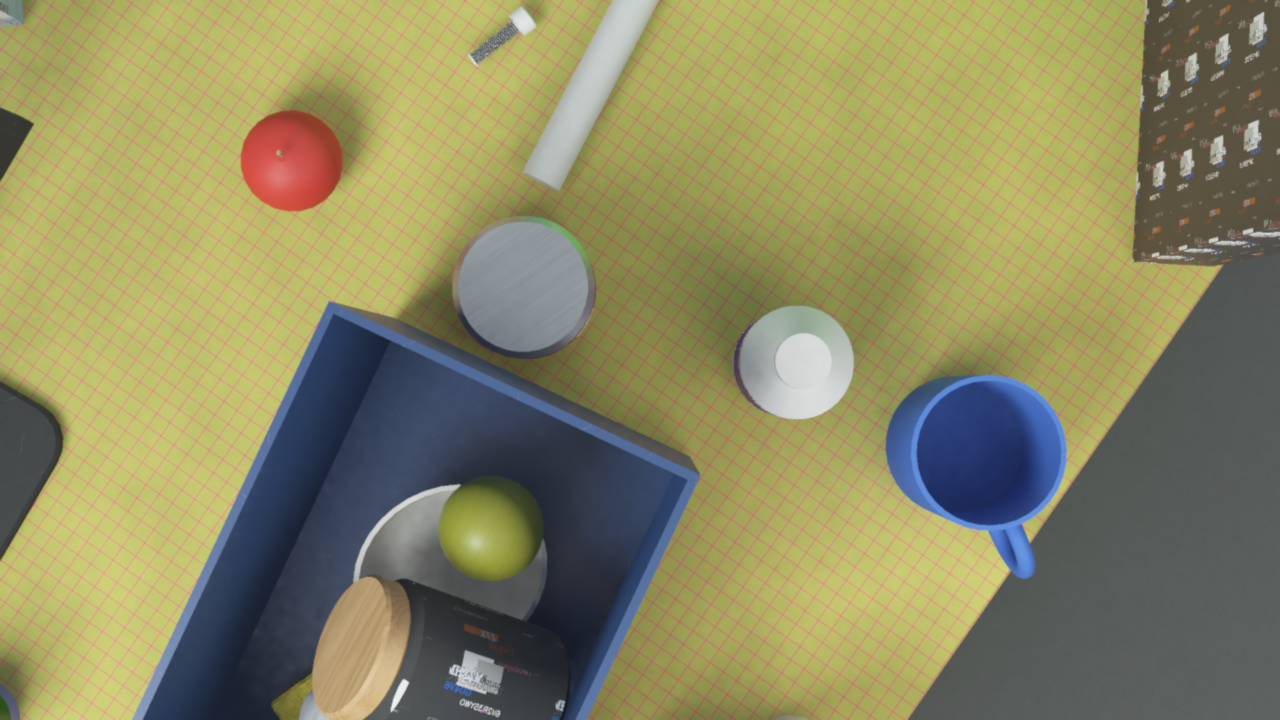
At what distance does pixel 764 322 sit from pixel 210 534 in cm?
36.9

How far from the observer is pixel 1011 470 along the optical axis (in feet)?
3.524

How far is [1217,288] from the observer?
1801 mm

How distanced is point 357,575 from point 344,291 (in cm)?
18.5

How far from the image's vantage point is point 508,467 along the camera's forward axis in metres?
1.077

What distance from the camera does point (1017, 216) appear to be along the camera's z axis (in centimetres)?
108.0

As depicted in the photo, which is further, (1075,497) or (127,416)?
(1075,497)

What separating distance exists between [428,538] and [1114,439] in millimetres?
979

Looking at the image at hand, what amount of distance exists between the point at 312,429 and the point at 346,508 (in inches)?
5.33

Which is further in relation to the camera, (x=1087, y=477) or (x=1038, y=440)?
(x=1087, y=477)

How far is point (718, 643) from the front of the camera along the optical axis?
107.8 centimetres

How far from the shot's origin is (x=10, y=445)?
1071mm

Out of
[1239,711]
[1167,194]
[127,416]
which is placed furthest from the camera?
[1239,711]

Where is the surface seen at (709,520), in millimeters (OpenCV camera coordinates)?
(42, 98, 1079)

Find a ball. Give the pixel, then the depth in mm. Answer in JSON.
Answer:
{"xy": [490, 528], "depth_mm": 954}

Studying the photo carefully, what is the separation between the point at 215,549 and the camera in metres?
0.860

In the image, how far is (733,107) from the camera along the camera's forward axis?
108.2 centimetres

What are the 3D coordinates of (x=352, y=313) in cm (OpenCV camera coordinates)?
(-14.0, -2.3, 86.1)

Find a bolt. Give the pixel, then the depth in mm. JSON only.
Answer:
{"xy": [510, 30], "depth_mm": 1072}
